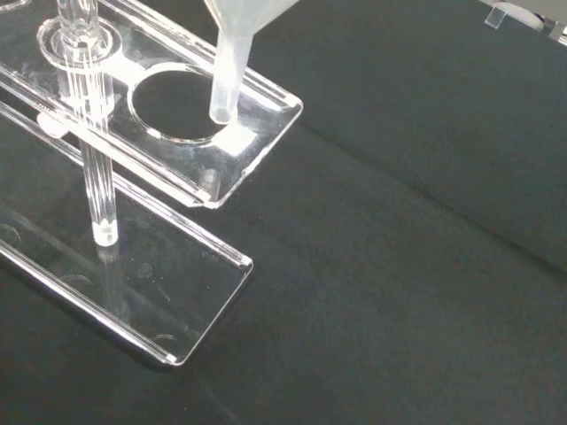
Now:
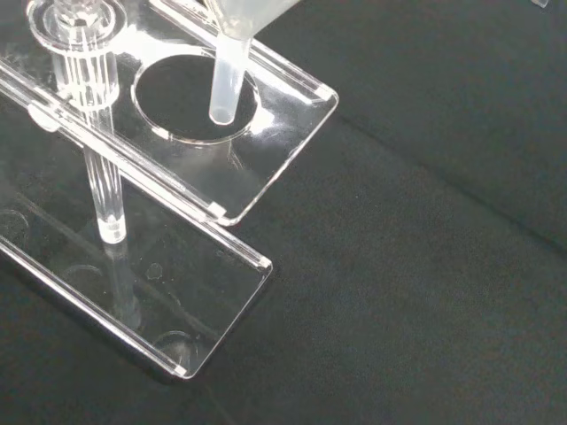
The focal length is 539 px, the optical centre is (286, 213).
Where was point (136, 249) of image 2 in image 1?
[128, 251]
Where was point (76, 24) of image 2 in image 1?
[79, 46]
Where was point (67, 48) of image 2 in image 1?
[71, 65]
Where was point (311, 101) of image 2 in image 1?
[280, 108]
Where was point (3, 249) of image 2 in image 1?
[3, 252]
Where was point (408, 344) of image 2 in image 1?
[378, 332]
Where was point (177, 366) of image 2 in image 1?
[168, 354]
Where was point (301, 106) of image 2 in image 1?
[272, 112]
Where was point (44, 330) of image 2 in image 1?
[44, 325]
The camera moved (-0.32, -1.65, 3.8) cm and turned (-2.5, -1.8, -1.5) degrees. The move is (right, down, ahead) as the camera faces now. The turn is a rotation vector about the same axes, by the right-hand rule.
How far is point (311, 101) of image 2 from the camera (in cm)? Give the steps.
Match in image 1: (280, 108)
Lens distortion: small
Without the rotation = (280, 108) rotated by (2.5, 1.8, 1.5) degrees = (300, 83)
Parallax in y = 83 - 101 = -18 px
Pixels from centre = 83 - 213 = -130 px
Depth = (focal length × move down - pixels from centre × move ahead) / parallax = (539 × (-1.65) - (-130) × 3.8) / (-18) = (-889.35 - (-494)) / (-18) = -395.35 / (-18) = 22.0 cm
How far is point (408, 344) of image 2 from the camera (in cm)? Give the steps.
Match in image 1: (378, 332)
Lens distortion: small
Without the rotation = (378, 332) rotated by (2.5, 1.8, 1.5) degrees = (392, 311)
Parallax in y = 311 - 344 = -33 px
Pixels from centre = 311 - 213 = 98 px
Depth = (focal length × move down - pixels from centre × move ahead) / parallax = (539 × (-1.65) - 98 × 3.8) / (-33) = (-889.35 - 372.4) / (-33) = -1261.75 / (-33) = 38.2 cm
